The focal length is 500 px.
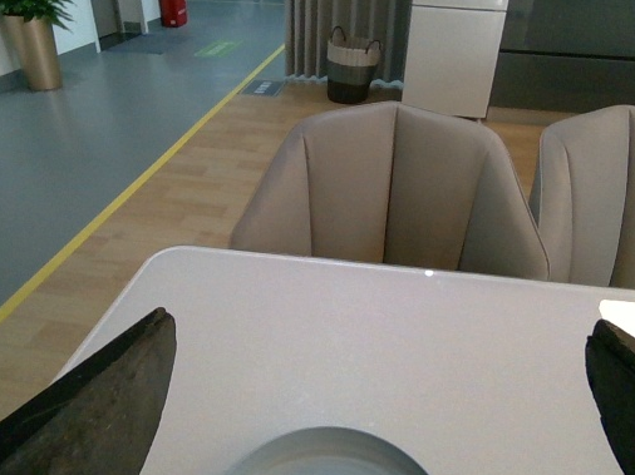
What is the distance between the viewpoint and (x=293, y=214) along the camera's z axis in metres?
0.79

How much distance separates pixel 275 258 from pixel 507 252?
34.1 cm

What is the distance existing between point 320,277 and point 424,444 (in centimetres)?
29.1

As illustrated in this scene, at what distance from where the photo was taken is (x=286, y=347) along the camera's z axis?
58.3 centimetres

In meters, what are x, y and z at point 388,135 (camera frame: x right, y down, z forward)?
(0.111, -0.159, 0.777)

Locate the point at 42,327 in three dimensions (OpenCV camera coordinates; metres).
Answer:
(-0.885, 0.290, 1.635)

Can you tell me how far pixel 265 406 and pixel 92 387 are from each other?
0.46 meters

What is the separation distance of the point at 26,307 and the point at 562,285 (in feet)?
5.53

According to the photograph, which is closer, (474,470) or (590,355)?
(590,355)

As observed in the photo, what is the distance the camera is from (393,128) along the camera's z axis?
30.59 inches

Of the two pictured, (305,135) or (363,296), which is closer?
(363,296)

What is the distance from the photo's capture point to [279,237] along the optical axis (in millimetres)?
789

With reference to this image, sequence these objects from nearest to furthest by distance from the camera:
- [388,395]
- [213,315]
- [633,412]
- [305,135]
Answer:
[633,412] < [388,395] < [213,315] < [305,135]

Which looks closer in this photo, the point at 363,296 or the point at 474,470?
the point at 474,470

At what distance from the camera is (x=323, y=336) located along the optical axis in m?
0.60

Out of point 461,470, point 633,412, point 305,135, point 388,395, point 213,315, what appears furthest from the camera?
point 305,135

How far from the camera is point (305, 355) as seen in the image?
573 mm

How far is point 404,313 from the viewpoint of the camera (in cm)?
63.5

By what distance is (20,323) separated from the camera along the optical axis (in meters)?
1.65

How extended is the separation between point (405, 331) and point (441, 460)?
178 millimetres

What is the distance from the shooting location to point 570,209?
0.78m

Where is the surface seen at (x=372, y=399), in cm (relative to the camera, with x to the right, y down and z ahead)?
(5.6, 16.5, 51.4)

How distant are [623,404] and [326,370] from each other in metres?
0.48
